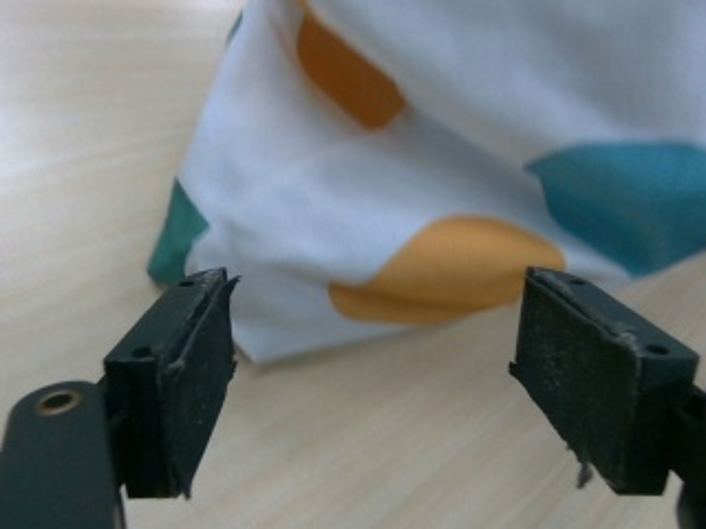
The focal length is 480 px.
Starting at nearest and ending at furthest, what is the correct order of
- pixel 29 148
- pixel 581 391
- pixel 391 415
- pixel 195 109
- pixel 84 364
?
1. pixel 581 391
2. pixel 84 364
3. pixel 391 415
4. pixel 29 148
5. pixel 195 109

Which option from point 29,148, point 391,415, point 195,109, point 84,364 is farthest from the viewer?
point 195,109

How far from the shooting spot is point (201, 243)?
19.0cm

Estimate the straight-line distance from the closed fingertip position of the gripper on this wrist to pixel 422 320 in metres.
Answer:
0.13

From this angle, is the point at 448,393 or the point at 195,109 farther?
the point at 195,109

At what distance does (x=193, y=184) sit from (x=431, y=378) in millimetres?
149

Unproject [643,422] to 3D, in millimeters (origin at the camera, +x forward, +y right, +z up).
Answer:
(71, 42, -23)

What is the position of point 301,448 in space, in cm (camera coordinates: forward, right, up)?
(20.0, -2.2, -7.7)

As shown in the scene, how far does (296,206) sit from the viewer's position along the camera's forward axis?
7.34 inches

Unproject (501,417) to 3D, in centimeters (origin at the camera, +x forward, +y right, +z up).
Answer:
(24.4, 7.5, -7.8)

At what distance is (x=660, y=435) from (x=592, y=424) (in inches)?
0.40

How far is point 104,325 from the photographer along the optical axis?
8.14 inches

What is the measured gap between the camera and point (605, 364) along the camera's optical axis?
76 mm

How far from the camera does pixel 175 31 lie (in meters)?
0.40

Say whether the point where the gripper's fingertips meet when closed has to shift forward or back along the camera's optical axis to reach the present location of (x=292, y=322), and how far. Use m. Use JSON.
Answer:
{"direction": "forward", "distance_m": 0.091}

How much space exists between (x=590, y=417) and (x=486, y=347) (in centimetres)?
19.8

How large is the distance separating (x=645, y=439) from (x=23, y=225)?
26.0 centimetres

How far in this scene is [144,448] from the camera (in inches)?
2.65

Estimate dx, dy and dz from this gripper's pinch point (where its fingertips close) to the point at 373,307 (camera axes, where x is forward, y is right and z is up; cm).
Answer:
(10.2, 0.2, -1.3)

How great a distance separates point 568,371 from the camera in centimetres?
8.6

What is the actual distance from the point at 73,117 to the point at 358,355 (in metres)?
0.23

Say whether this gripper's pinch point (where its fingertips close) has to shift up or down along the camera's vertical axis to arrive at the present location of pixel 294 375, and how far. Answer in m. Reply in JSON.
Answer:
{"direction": "down", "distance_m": 0.045}

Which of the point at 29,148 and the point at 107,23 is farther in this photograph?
the point at 107,23

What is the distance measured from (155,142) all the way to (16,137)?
7.4 cm

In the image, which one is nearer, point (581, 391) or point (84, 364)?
point (581, 391)

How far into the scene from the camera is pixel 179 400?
7.0cm

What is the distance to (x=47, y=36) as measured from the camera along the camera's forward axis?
333mm
